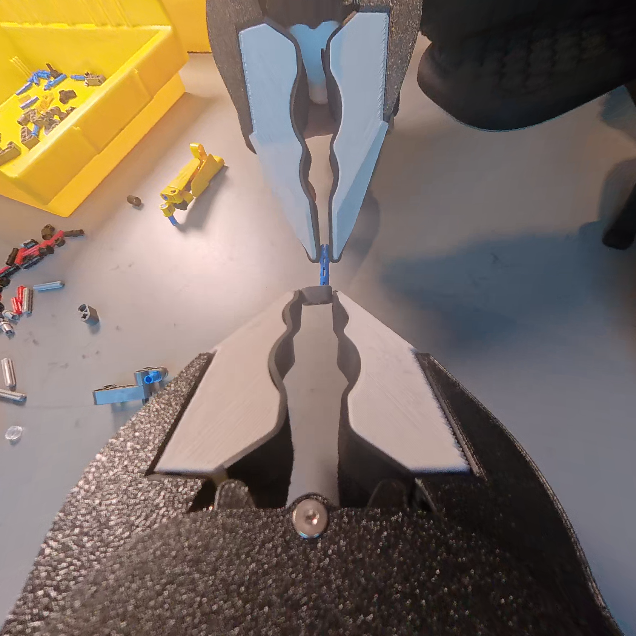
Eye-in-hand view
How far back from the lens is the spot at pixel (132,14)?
It's about 29.1 centimeters away.
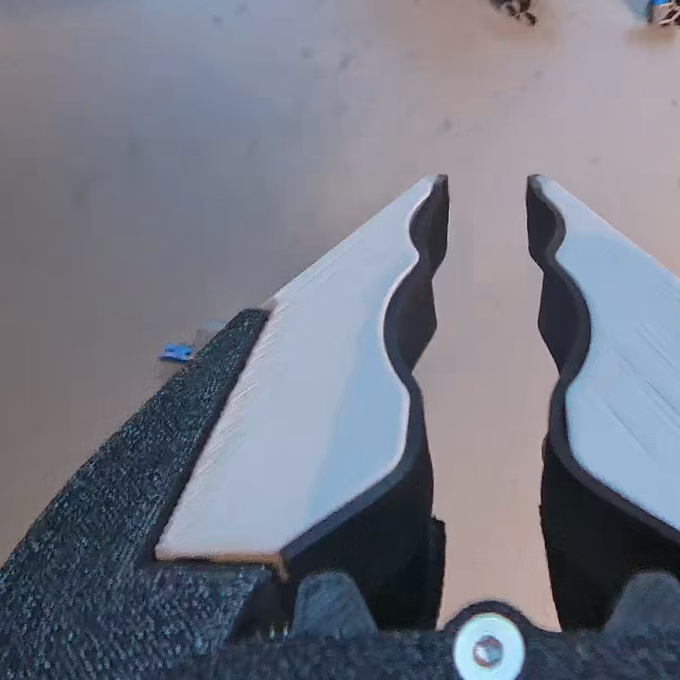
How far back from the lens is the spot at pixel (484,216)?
It's about 20.5 centimeters away.
